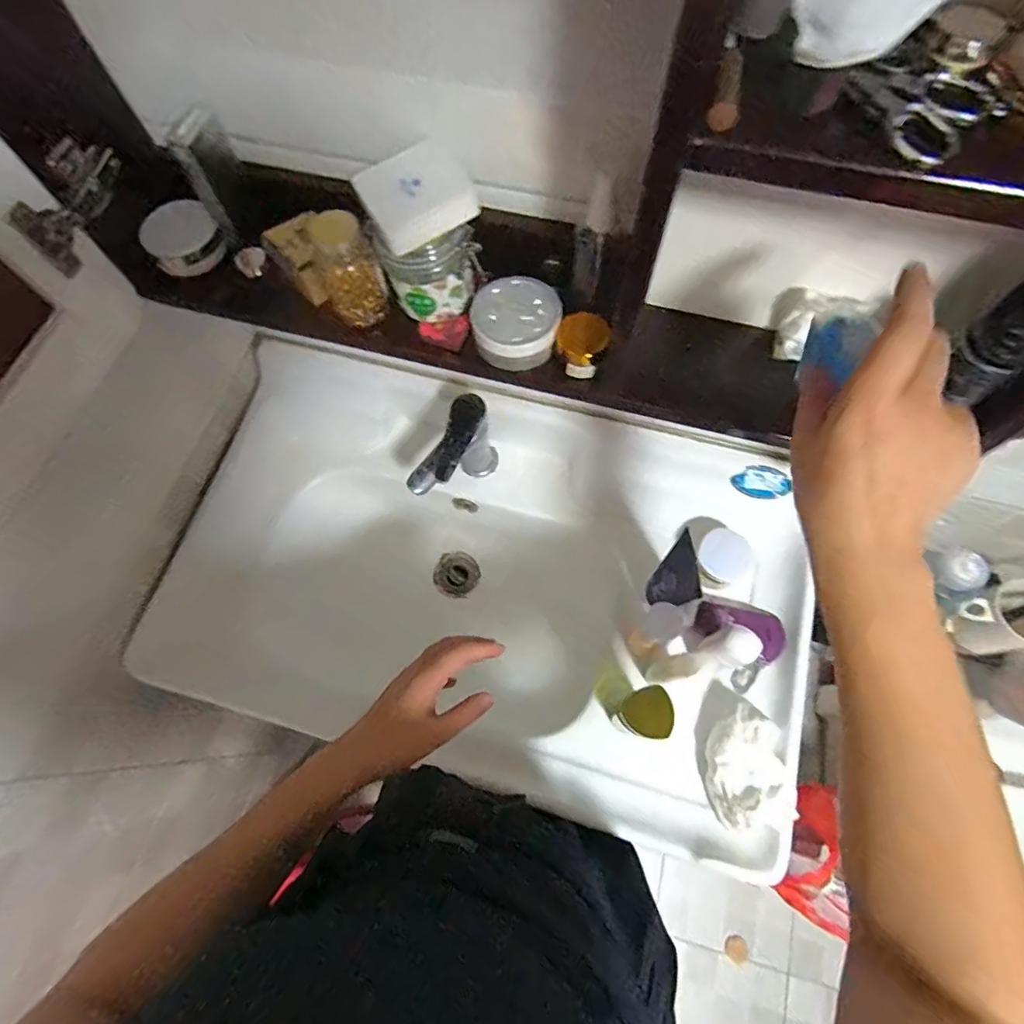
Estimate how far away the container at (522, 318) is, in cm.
48.5
